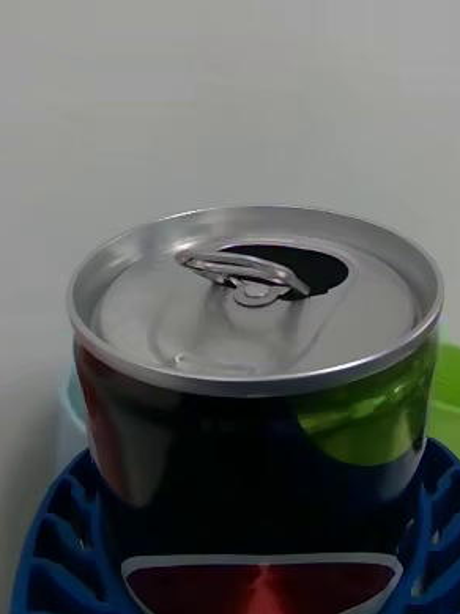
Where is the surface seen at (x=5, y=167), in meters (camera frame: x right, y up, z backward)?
(-0.126, 0.079, -0.349)

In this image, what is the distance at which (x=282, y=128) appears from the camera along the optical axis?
1.430ft

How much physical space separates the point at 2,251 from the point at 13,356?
0.223ft

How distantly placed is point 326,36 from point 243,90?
0.082 meters

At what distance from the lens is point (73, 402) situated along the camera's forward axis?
331mm

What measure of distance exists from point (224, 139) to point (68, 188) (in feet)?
0.363

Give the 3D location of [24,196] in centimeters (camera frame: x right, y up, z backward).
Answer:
(-11.8, 6.5, -36.0)

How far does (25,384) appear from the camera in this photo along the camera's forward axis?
15.90 inches

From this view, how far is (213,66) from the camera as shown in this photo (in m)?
0.391

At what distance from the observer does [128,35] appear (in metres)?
0.357

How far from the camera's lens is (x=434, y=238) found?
567mm

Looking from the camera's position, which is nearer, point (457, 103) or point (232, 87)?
point (232, 87)

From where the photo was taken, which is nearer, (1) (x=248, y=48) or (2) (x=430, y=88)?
(1) (x=248, y=48)

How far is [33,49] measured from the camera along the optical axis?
13.14 inches

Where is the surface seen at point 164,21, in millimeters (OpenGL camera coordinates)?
(-40, 175, -365)

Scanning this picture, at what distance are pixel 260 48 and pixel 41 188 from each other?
0.569 ft

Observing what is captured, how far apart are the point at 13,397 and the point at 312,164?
26.4 cm

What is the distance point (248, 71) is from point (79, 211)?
147 millimetres

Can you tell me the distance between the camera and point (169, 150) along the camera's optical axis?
39.6 cm

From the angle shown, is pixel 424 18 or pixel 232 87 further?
pixel 424 18

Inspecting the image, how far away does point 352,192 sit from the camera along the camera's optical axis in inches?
19.40
